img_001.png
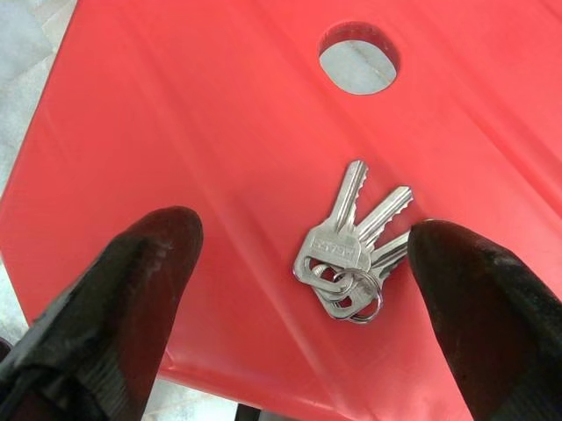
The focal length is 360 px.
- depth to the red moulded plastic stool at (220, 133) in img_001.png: 5 inches.
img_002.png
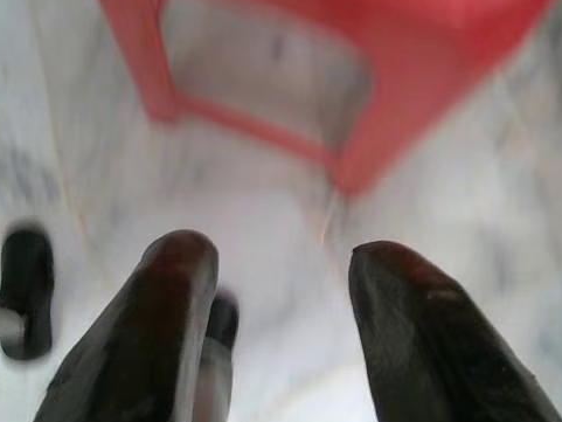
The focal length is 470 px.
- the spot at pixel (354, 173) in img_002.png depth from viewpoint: 21 inches.
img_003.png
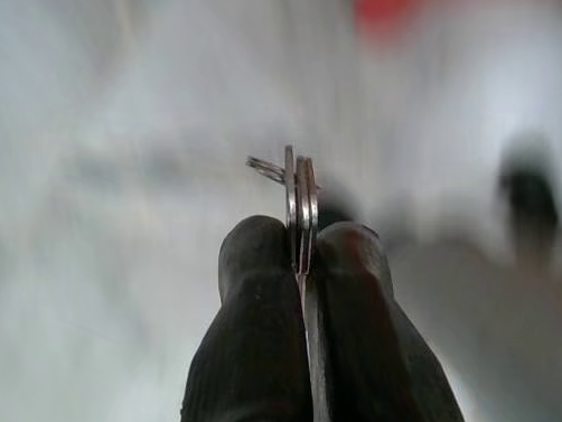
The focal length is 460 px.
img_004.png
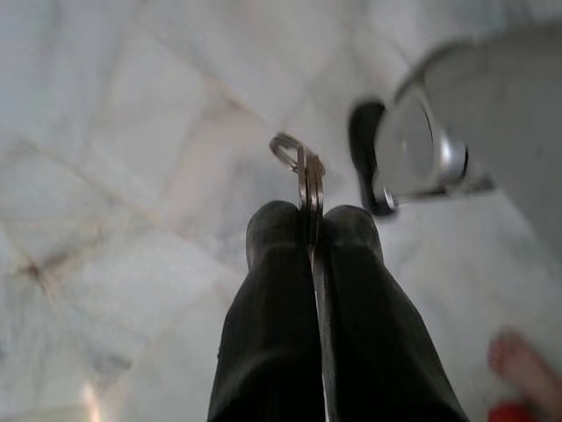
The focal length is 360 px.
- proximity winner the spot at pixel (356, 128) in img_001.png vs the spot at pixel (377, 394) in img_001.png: The spot at pixel (377, 394) in img_001.png.
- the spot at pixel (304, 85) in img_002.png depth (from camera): 27 inches.
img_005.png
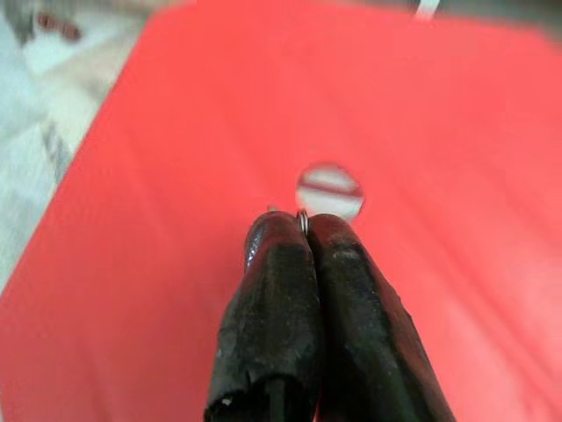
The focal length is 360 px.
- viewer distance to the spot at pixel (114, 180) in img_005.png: 7 inches.
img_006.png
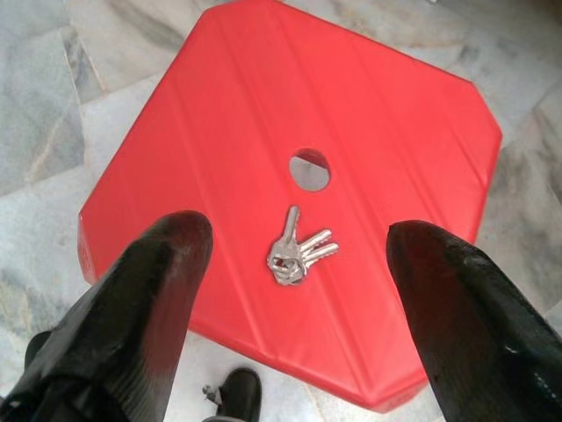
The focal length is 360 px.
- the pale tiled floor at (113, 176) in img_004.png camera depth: 24 inches.
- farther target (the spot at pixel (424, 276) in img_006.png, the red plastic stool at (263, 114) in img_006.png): The red plastic stool at (263, 114) in img_006.png.
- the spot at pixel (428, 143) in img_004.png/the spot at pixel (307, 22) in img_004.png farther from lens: The spot at pixel (307, 22) in img_004.png.
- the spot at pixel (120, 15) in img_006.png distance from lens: 31 inches.
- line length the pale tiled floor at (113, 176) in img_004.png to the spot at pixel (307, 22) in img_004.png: 16 inches.
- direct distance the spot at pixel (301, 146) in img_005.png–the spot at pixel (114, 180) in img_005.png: 4 inches.
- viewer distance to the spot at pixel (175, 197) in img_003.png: 27 inches.
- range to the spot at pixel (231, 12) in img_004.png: 21 inches.
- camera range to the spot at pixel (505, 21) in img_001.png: 5 inches.
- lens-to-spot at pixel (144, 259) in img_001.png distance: 3 inches.
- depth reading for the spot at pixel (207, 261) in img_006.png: 4 inches.
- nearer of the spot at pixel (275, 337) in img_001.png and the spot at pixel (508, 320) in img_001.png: The spot at pixel (508, 320) in img_001.png.
